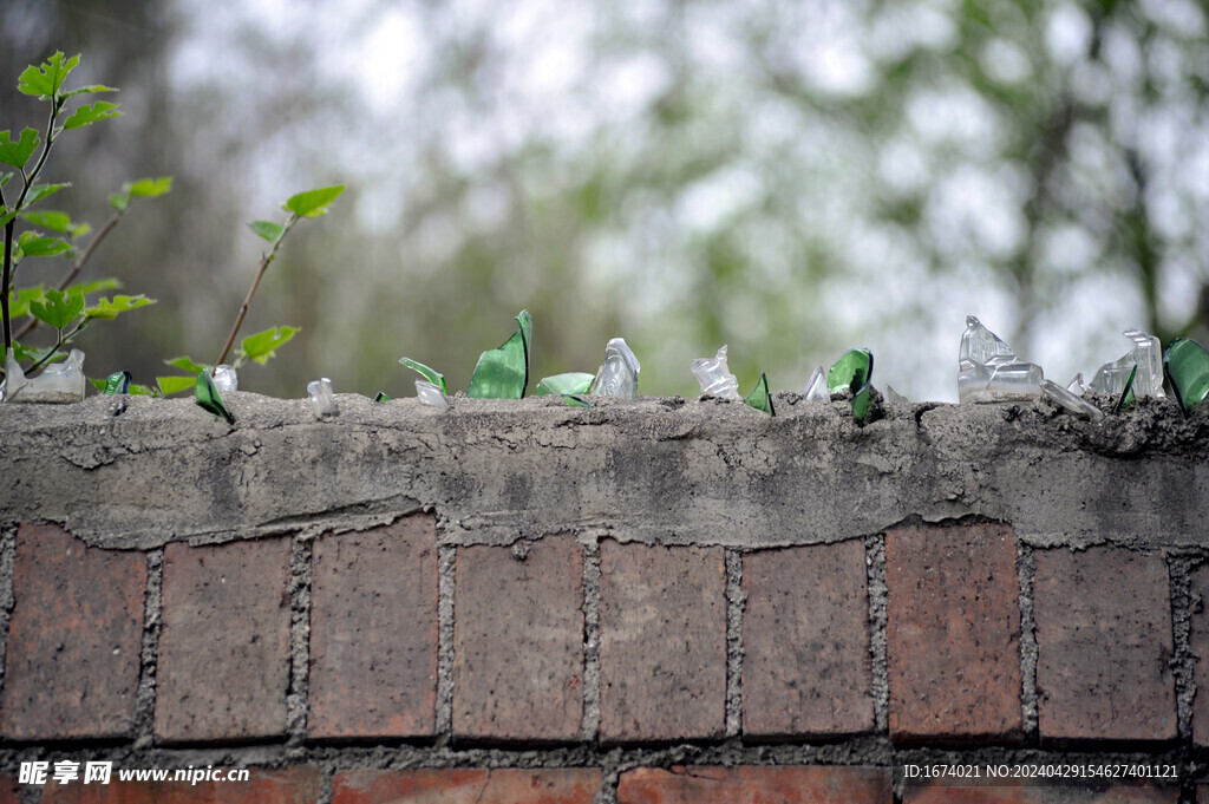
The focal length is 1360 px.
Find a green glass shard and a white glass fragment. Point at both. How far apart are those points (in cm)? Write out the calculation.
Green glass shard: pixel (504, 365), depth: about 127.0 cm
White glass fragment: pixel (993, 368), depth: about 123.5 cm
Gap across the image: about 44.7 cm
Depth gap = 127.0 - 123.5 = 3.5 cm
Distance = sqrt(gap across the image^2 + depth gap^2) = sqrt(44.7^2 + 3.5^2) = 44.8 cm
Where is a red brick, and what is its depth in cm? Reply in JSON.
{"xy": [201, 792], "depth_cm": 113.9}
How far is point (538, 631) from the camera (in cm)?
115.1
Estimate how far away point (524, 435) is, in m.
1.19
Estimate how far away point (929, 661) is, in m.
1.15
